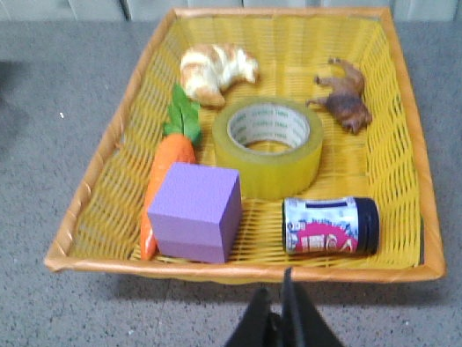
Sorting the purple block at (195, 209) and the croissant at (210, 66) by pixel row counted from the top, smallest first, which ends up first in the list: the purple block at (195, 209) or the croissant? The croissant.
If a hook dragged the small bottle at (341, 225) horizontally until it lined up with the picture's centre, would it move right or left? Left.
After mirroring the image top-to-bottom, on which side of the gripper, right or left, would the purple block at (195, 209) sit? Left.
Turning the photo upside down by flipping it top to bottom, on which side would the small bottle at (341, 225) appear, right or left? Right.
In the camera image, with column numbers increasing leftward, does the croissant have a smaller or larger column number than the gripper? Larger.
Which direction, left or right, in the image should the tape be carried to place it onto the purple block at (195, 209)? Left.
